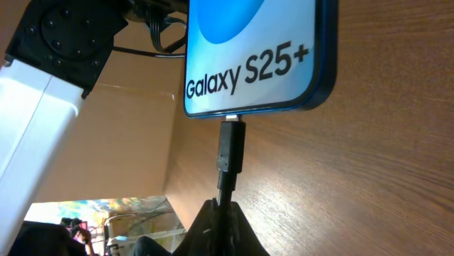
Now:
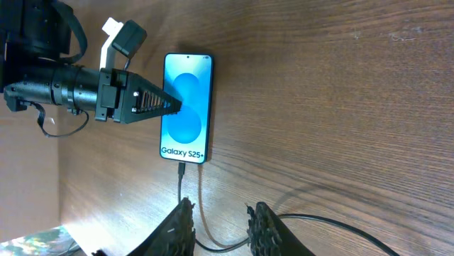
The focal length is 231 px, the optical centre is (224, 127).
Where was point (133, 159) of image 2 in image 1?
[269, 155]
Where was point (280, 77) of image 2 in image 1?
out of view
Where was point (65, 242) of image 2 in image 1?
[152, 202]
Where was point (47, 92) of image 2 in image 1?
moved
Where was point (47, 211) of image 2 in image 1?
[155, 179]
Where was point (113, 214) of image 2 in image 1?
hidden
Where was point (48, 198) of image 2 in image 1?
[158, 167]
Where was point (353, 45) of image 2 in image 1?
out of view
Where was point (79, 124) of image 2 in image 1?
hidden
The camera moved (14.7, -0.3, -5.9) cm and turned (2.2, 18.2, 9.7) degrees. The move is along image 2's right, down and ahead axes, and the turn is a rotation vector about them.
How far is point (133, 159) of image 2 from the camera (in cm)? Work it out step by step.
In image 1: (269, 155)
Lens distortion: small
Corrected for the turn = (269, 155) rotated by (-2.2, -18.2, -9.7) degrees = (200, 162)
Shift in x = 200 − 133 = 67 px
Pixels from centre = 200 − 224 = -24 px
Depth = (focal length × move right − pixels from centre × move ahead) / shift = (231 × 14.7 − (-24) × (-5.9)) / 67 = (3395.7 − 141.6) / 67 = 3254.1 / 67 = 48.6 cm
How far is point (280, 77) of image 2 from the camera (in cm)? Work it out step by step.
In image 1: out of view, so can't triangulate
Depth ≈ 26.6 cm
